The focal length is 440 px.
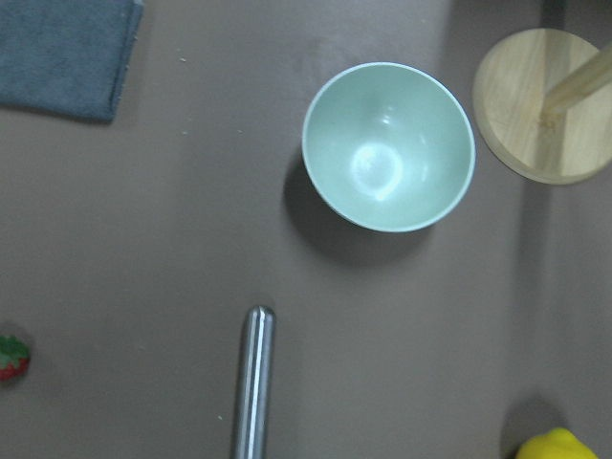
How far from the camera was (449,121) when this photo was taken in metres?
0.357

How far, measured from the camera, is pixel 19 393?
337 millimetres

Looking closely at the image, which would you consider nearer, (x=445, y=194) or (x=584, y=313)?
(x=445, y=194)

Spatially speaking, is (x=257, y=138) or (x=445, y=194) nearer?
(x=445, y=194)

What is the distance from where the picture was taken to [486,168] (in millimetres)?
403

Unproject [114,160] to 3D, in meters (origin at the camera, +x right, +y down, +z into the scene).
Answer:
(-0.163, -0.057, 0.373)

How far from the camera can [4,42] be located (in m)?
0.370

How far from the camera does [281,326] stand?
36.3cm

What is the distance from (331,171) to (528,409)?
0.260 meters

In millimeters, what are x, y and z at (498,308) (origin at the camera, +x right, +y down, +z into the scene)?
(166, 69, 382)

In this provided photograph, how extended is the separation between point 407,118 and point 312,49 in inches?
4.35

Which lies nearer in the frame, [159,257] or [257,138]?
[159,257]

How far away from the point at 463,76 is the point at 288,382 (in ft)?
1.042

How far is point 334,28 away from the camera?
0.412m

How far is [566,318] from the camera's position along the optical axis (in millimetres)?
386

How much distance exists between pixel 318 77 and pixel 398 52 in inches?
3.18

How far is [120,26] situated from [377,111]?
0.766 feet

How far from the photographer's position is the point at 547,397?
373 mm

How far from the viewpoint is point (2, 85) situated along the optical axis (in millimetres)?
361

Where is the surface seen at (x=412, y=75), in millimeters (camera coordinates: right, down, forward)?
(84, -122, 352)

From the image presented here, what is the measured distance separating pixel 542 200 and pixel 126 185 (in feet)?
1.206
